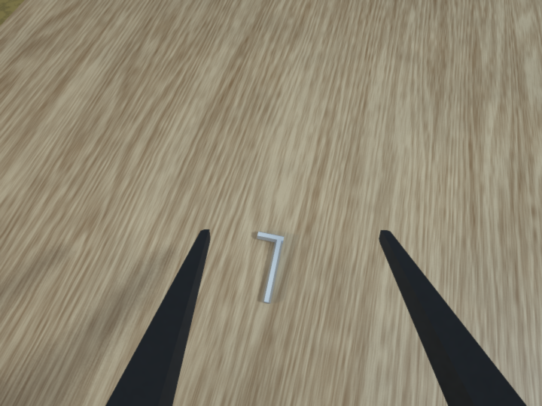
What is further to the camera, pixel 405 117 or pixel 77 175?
pixel 405 117

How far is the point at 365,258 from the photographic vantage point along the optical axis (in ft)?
0.783

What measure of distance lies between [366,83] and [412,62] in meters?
0.058

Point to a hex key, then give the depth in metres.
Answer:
(272, 263), 0.230 metres

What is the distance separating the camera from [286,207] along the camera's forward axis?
0.255m

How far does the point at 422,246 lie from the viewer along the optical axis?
0.799 feet

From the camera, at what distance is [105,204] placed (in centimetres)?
25.3

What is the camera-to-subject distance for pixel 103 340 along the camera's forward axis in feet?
0.694

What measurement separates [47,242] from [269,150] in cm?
18.0

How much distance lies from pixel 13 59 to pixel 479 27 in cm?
47.1

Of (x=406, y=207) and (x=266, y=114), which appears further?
(x=266, y=114)

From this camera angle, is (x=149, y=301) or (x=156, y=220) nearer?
(x=149, y=301)

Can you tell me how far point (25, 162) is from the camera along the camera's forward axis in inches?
10.54

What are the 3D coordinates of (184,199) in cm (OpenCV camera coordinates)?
(-6.7, -0.3, 25.6)

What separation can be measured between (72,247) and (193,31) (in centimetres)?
23.9

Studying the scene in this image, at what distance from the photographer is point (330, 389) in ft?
0.664

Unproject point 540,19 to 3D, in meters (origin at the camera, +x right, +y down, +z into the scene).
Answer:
(0.293, -0.199, 0.359)

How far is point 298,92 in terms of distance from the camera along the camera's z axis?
0.306 m
